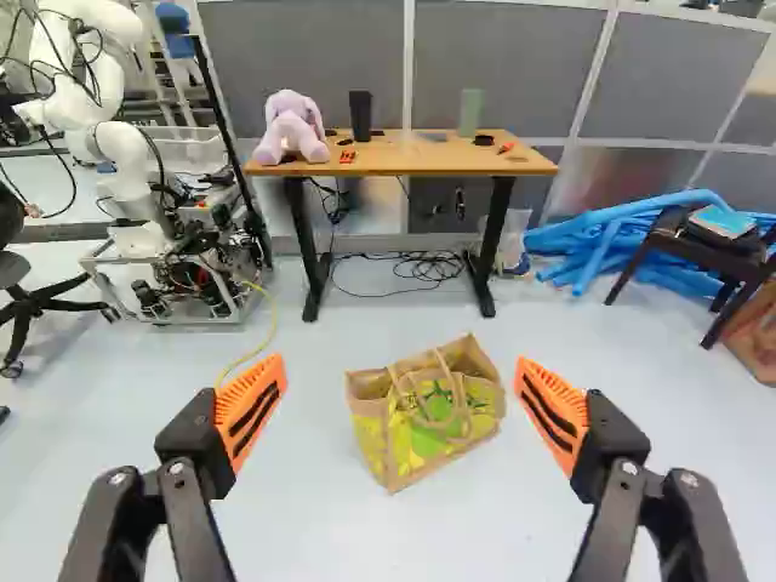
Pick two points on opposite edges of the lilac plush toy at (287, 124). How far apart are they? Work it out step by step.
Physical span ≈ 22.8 cm
Opposite edges: (285, 88), (289, 154)
Span in pixels = √((289 - 285)² + (154 - 88)²) = 66 px
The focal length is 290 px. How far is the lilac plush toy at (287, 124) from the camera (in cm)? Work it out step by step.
Depth = focal length · physical span / span in pixels = 290 · 22.8 / 66 = 100.2 cm
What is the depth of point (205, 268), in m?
1.08
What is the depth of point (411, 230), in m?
1.80
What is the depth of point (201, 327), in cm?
136.5
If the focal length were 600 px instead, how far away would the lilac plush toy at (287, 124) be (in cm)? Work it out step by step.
Depth = focal length · physical span / span in pixels = 600 · 22.8 / 66 = 207.3 cm
